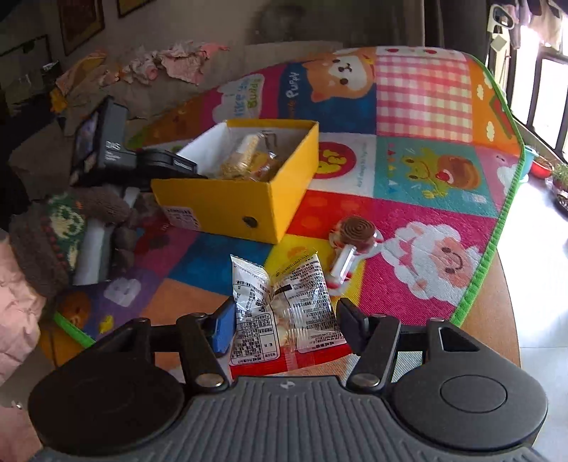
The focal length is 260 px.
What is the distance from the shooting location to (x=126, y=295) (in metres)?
0.246

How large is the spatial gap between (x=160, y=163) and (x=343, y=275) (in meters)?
0.215

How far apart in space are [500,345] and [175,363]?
0.963 ft

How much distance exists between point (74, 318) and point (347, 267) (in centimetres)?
31.2

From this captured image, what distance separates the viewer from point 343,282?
0.245 m

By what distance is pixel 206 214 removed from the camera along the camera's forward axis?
0.292 m

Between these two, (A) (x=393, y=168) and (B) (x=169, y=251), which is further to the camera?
(A) (x=393, y=168)

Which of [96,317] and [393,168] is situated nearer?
[96,317]

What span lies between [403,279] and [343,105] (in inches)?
14.58

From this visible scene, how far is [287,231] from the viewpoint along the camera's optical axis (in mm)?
309

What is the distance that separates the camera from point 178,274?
27.0 centimetres

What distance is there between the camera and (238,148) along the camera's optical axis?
298 millimetres

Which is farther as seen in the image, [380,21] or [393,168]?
[380,21]

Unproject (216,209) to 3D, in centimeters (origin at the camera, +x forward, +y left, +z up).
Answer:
(28.0, 7.7, 3.3)

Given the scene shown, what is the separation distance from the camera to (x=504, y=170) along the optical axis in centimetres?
34.5

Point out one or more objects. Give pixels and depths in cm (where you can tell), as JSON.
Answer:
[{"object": "yellow cardboard box", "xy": [227, 206], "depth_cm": 27.2}, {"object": "play mat", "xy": [426, 199], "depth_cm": 33.4}, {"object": "clear snack packet", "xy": [284, 313]}, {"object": "wrapped brown swirl lollipop", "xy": [351, 242], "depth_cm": 27.3}, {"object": "knitted hat", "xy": [53, 235]}]

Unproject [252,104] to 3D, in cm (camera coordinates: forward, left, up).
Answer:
(51.8, 7.6, 29.1)

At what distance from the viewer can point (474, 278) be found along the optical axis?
0.229 m
